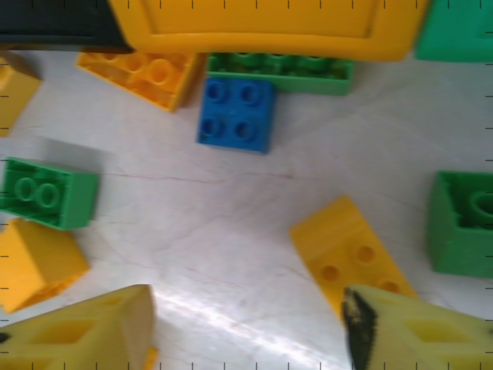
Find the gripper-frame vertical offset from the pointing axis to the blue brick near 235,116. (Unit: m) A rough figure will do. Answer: Up by 0.04 metres.
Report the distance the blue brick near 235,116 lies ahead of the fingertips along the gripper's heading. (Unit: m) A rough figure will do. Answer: 0.07 metres.
